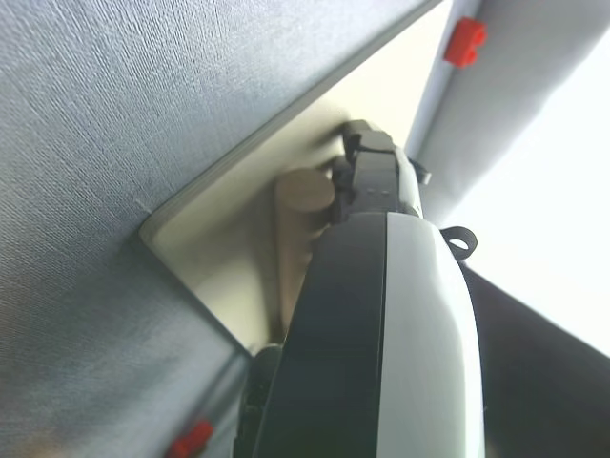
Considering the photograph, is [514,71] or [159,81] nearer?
[159,81]

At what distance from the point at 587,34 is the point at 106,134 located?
332mm

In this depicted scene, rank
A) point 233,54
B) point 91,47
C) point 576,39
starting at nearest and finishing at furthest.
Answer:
point 91,47, point 233,54, point 576,39

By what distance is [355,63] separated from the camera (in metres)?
0.153

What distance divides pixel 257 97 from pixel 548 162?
0.334 metres

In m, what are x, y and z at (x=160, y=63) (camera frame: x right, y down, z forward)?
(-0.046, -0.051, 0.087)

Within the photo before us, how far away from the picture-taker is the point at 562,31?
243mm

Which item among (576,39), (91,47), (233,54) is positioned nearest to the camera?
(91,47)

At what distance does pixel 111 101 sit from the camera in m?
0.083

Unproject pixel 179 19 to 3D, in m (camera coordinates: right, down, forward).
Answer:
(-0.040, -0.061, 0.084)

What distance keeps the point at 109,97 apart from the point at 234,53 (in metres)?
0.042

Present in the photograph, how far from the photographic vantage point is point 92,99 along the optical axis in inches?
3.13

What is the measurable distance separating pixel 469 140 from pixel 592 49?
0.419ft

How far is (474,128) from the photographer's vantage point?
13.35 inches

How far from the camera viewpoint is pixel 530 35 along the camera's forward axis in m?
0.256

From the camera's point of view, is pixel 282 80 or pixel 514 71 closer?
pixel 282 80

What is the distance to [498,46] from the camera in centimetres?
27.3

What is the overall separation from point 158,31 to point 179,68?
0.036 ft

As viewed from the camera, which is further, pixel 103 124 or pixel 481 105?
pixel 481 105

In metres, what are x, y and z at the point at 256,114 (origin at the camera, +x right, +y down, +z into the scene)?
(-0.028, -0.052, 0.126)

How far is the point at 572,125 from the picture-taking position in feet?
0.954

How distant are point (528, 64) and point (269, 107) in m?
0.263

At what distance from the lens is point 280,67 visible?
0.399 ft
